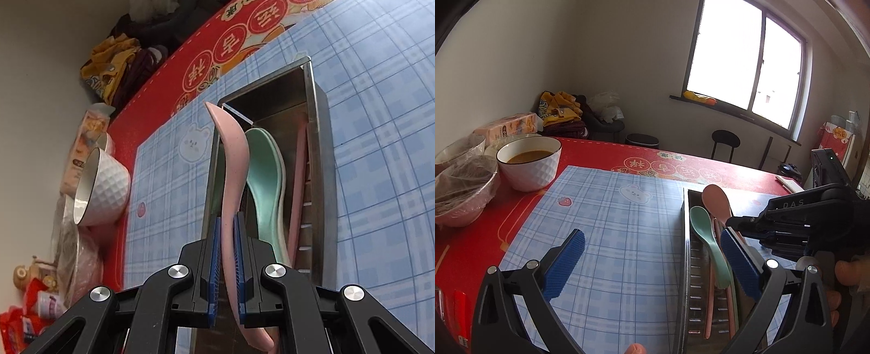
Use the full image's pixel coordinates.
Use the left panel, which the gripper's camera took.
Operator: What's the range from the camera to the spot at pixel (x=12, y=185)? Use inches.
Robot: 22.3 inches
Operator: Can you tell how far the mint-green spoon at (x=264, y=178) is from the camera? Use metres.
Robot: 0.182 metres
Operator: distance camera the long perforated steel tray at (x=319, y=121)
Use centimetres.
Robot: 14.0 centimetres
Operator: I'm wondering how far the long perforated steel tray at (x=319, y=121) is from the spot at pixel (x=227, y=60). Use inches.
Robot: 8.8 inches
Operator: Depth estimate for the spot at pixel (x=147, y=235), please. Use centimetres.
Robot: 33.1 centimetres
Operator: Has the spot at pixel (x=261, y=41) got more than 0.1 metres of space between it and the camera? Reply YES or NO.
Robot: YES
